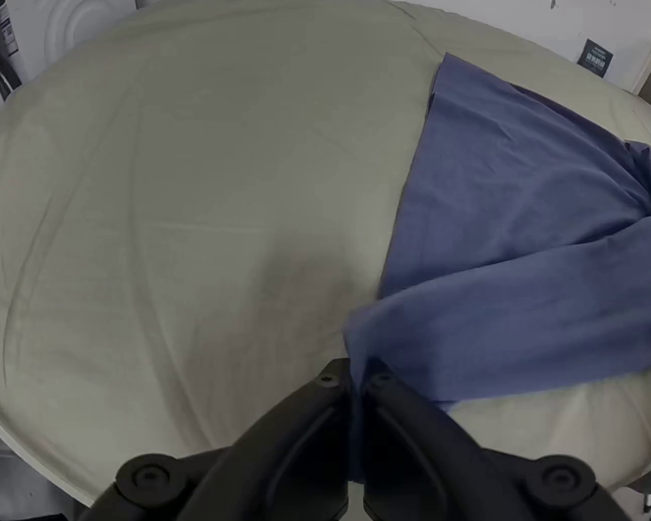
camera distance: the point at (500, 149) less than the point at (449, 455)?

no

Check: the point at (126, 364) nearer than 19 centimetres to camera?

yes

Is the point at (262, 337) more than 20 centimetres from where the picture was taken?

no

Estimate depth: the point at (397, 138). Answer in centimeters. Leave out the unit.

21.9

